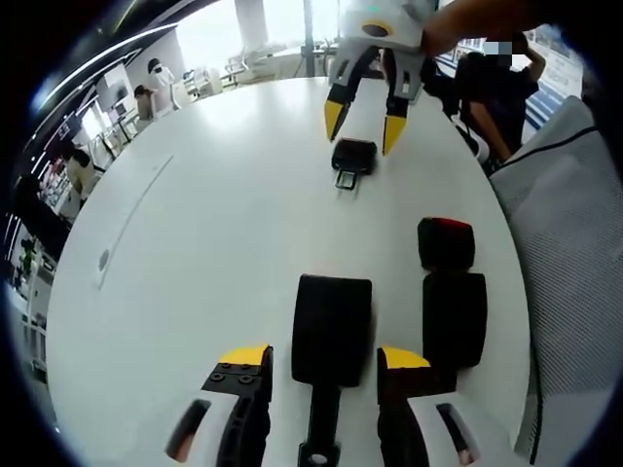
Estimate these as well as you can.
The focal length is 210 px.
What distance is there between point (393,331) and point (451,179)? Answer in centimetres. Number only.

19.9

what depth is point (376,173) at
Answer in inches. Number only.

8.6

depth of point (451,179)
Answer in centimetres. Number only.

21.3

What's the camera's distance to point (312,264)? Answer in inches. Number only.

6.6

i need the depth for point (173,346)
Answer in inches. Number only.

5.2

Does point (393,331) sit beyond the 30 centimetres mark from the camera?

no

